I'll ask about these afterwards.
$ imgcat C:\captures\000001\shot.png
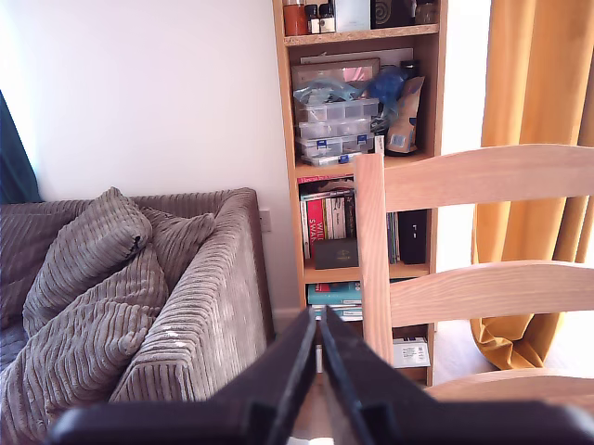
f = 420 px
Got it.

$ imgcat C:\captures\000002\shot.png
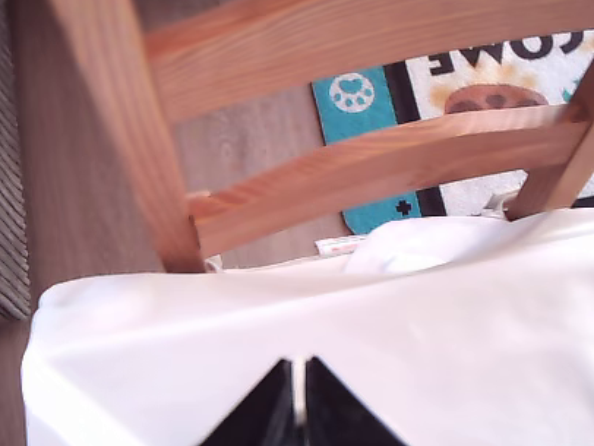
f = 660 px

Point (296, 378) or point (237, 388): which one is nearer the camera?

point (296, 378)

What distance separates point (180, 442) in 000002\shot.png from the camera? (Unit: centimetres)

36.2

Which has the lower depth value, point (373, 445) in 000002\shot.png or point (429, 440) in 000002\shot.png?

point (373, 445) in 000002\shot.png

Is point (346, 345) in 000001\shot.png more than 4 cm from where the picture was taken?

yes

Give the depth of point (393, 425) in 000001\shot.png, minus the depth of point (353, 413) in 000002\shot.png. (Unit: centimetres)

-5.2

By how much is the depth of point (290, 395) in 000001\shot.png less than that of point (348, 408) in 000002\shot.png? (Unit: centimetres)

2.0

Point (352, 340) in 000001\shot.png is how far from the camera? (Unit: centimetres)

10.4

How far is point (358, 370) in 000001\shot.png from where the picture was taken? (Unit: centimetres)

8.9

